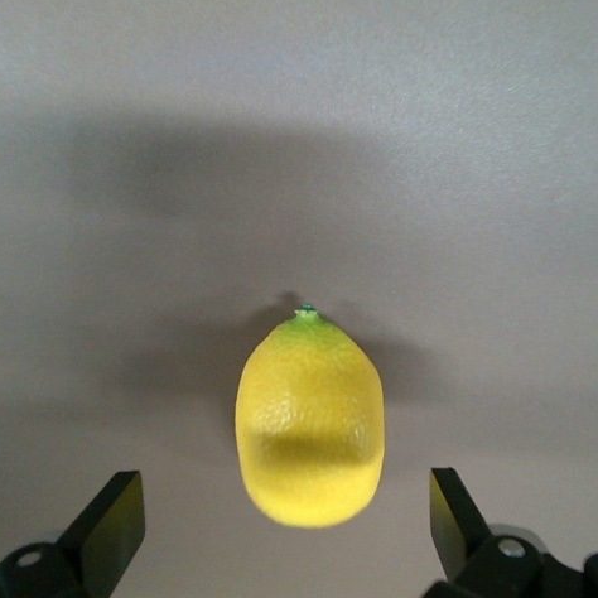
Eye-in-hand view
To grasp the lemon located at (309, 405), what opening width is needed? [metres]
0.054 metres, roughly.

